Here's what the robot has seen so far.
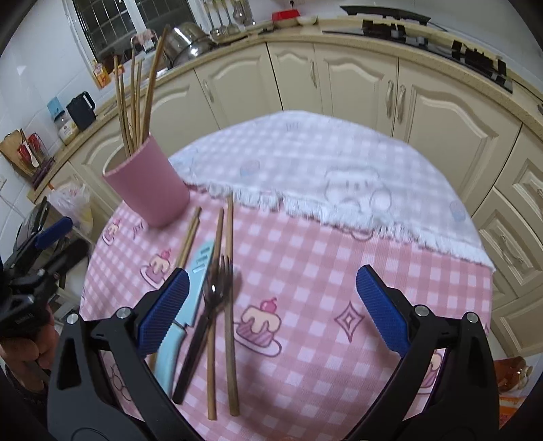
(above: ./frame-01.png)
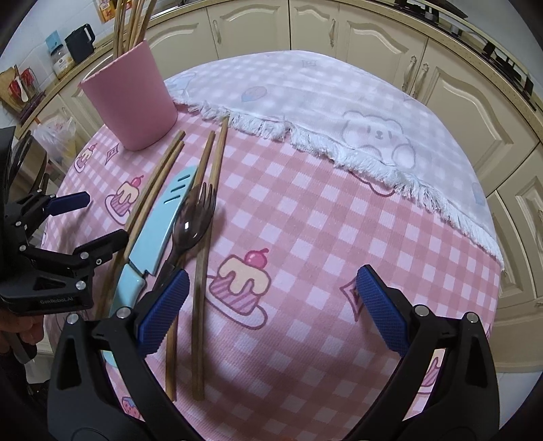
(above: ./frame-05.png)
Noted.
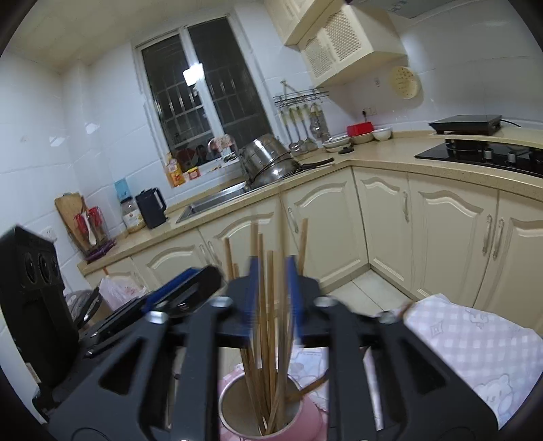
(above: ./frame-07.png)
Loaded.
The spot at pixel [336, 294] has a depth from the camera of 122.5 centimeters.
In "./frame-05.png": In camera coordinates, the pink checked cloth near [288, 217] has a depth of 14.8 centimeters.
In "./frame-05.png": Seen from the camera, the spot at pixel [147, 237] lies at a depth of 14.2 centimeters.
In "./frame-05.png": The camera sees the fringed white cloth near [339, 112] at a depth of 19.1 centimeters.
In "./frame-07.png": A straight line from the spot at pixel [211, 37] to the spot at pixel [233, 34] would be 18.4 centimeters long.
